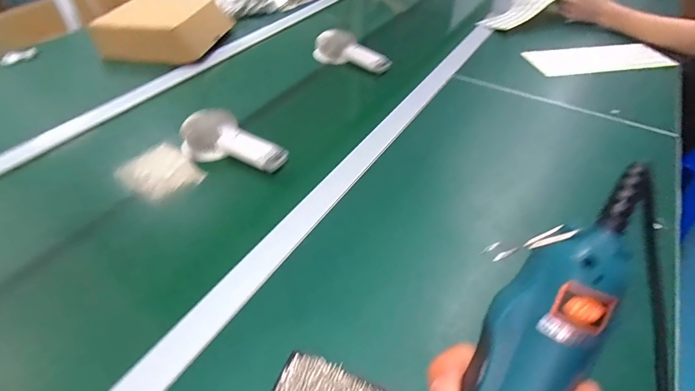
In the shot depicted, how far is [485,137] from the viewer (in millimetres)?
807

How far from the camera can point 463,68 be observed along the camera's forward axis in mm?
866

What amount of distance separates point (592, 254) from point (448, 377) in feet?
0.288

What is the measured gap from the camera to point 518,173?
79.3 cm

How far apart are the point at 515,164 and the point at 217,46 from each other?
0.694m

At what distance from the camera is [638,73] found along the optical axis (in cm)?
78.1

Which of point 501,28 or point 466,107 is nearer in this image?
point 466,107

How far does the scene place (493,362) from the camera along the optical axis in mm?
176

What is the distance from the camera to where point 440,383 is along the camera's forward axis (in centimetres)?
19.0

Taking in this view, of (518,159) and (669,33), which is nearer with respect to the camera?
(518,159)

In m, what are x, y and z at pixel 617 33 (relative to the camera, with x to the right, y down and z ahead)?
(0.667, -0.402, 0.976)

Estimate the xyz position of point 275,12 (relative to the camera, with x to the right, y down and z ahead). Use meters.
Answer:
(-0.189, -0.479, 1.031)

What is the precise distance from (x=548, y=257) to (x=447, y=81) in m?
0.674

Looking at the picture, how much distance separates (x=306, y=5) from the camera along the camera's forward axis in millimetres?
1089

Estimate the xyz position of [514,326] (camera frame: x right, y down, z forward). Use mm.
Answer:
(72, 56, 170)

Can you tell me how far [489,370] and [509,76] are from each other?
0.795 metres

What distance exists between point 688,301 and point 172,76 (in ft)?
5.078

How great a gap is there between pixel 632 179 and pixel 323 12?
1160mm

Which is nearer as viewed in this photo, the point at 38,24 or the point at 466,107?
the point at 466,107

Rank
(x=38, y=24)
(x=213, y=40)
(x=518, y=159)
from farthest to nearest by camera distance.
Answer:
1. (x=38, y=24)
2. (x=213, y=40)
3. (x=518, y=159)

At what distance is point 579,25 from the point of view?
993mm

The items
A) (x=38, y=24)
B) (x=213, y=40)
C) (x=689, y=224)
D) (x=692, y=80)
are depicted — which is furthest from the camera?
(x=38, y=24)

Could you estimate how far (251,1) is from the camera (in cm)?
101.5
